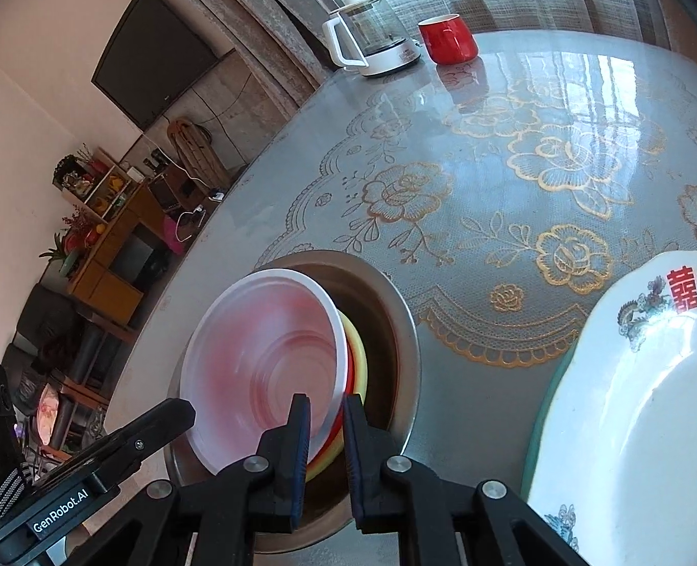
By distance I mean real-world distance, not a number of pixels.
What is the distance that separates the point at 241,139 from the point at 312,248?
1.557m

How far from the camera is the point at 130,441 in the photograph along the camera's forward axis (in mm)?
113

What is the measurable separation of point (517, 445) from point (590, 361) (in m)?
0.062

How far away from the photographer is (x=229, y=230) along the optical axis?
1.345 ft

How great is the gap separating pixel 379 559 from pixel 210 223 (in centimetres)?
49.0

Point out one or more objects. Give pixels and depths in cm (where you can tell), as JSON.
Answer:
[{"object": "top bowl", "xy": [265, 365], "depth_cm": 19.0}, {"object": "teal plate", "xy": [540, 421]}, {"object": "white floral plate", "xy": [647, 422]}]

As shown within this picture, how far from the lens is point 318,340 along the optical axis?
0.175m

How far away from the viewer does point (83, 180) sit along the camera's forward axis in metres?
1.972

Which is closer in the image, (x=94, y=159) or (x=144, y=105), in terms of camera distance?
(x=144, y=105)

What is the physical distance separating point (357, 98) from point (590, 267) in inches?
19.12

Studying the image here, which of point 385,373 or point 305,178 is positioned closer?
point 385,373

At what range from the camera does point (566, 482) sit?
73 millimetres

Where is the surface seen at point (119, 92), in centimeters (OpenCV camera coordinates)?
(-136.7, -126.1, 129.8)

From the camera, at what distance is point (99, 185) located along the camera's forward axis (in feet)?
6.837

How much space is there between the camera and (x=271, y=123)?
139.6cm

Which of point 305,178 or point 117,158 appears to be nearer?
point 305,178

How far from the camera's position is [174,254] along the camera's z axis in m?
2.451

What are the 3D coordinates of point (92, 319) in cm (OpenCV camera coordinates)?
(-202.0, 22.5, 187.2)
